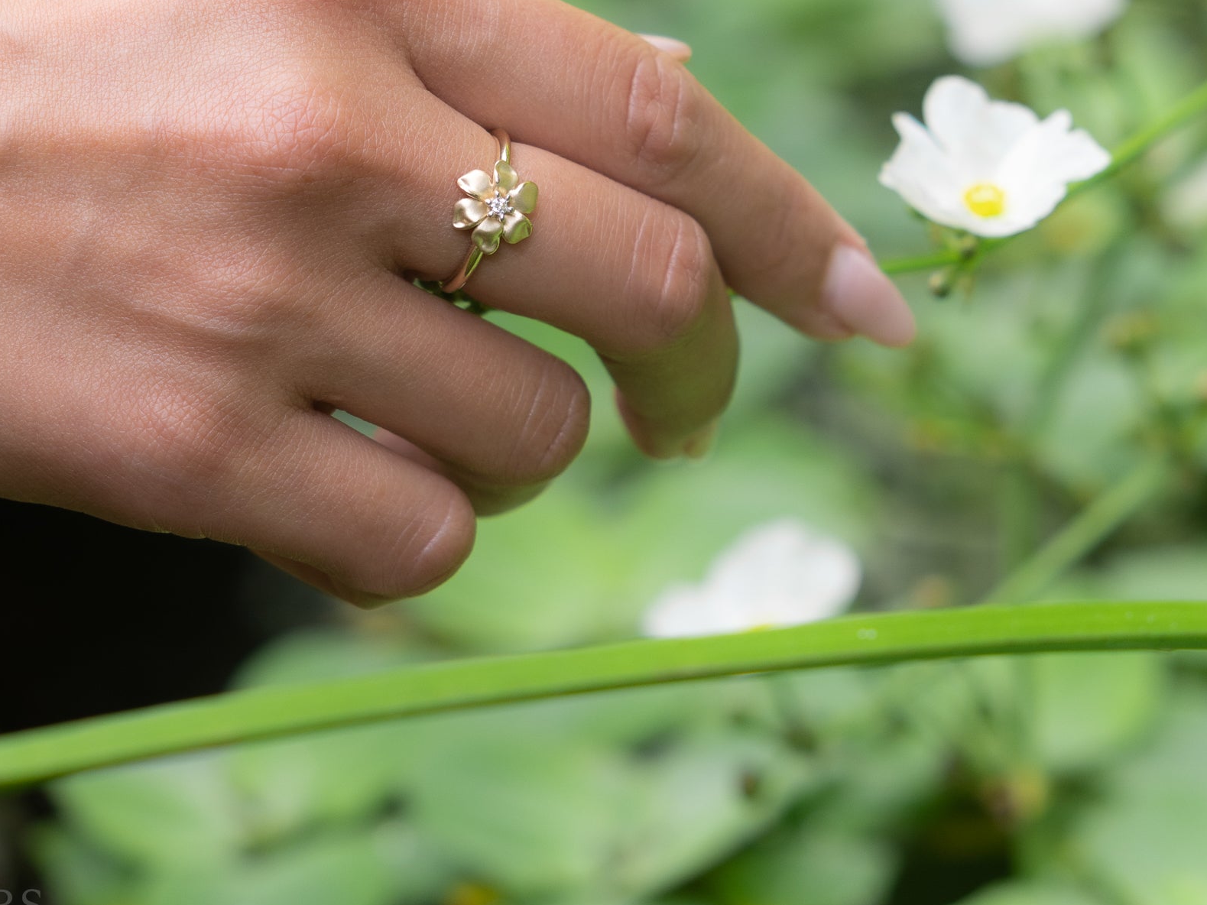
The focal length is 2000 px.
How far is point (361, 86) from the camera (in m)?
0.254
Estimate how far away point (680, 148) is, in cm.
26.8
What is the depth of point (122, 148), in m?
0.253
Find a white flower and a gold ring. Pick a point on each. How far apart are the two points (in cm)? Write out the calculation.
White flower: pixel (987, 160), depth ≈ 27.1 cm
Gold ring: pixel (492, 211), depth ≈ 25.4 cm
Gap across the image ≈ 6.7 cm
Depth gap = 27.1 - 25.4 = 1.7 cm
Distance = √(gap across the image² + depth gap²) = √(6.7² + 1.7²) = 6.9 cm
